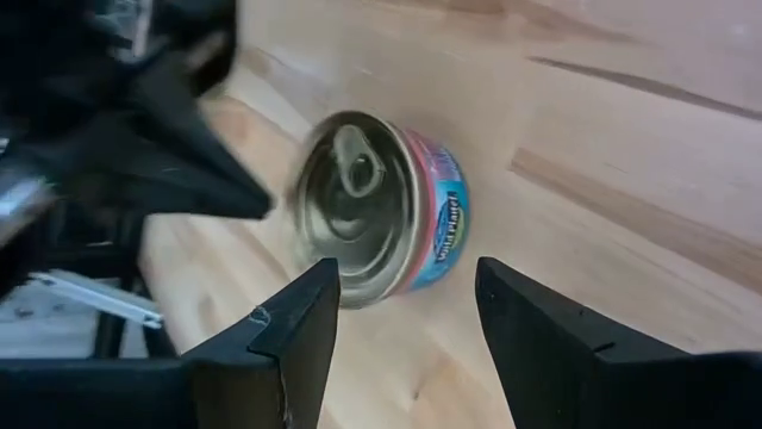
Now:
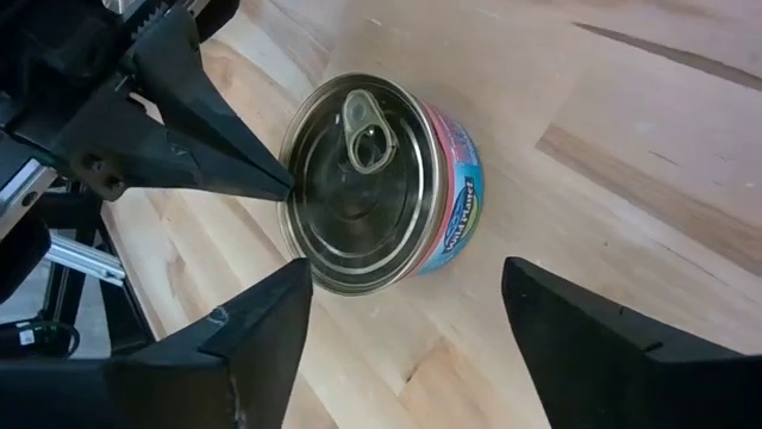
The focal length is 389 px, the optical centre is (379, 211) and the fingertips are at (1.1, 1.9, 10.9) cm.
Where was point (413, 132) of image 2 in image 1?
[396, 157]
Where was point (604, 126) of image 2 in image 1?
[561, 144]
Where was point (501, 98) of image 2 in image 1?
[472, 125]
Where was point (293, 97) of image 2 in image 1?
[298, 142]
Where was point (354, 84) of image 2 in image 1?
[344, 120]
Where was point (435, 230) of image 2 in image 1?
[421, 240]
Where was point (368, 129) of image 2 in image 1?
[358, 158]
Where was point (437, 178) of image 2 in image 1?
[417, 193]
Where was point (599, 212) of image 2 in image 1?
[567, 222]
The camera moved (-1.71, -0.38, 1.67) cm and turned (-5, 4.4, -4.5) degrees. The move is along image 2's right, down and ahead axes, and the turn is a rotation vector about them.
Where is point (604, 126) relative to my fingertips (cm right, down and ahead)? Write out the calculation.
Match in image 1: (561, 144)
Lens distortion: small
With the camera's turn undone = (561, 144) rotated by (5, -4.4, 4.5) degrees = (534, 124)
Disparity in x = 534 - 604 = -70 px
Pixels from centre = 534 - 379 = 155 px
Depth = (focal length * move right - pixels from centre * move ahead) / disparity = (389 * (-1.71) - 155 * 1.67) / (-70) = (-665.19 - 258.85) / (-70) = -924.04 / (-70) = 13.2 cm
Right of the camera = (x - centre x) * depth / focal length = (604 - 379) * 13.2 / 389 = 7.6 cm
Down from the camera = (y - centre y) * depth / focal length = (126 - 211) * 13.2 / 389 = -2.9 cm
Offset = (right, down, depth) - fingertips = (7.6, -2.9, 13.2) - (1.1, 1.9, 10.9) = (6.5, -4.8, 2.3) cm
If I closed now, would that point be between the fingertips? no
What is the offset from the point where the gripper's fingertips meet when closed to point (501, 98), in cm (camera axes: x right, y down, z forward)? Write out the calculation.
Match in image 1: (472, 125)
Lens distortion: small
With the camera's turn undone = (472, 125) rotated by (5, -4.4, 4.5) degrees = (450, 97)
Disparity in x = 450 - 501 = -51 px
Pixels from centre = 450 - 379 = 71 px
Depth = (focal length * move right - pixels from centre * move ahead) / disparity = (389 * (-1.71) - 71 * 1.67) / (-51) = (-665.19 - 118.57) / (-51) = -783.76 / (-51) = 15.4 cm
Right of the camera = (x - centre x) * depth / focal length = (501 - 379) * 15.4 / 389 = 4.8 cm
Down from the camera = (y - centre y) * depth / focal length = (98 - 211) * 15.4 / 389 = -4.5 cm
Offset = (right, down, depth) - fingertips = (4.8, -4.5, 15.4) - (1.1, 1.9, 10.9) = (3.7, -6.4, 4.5) cm
If I closed now, would that point be between the fingertips? no
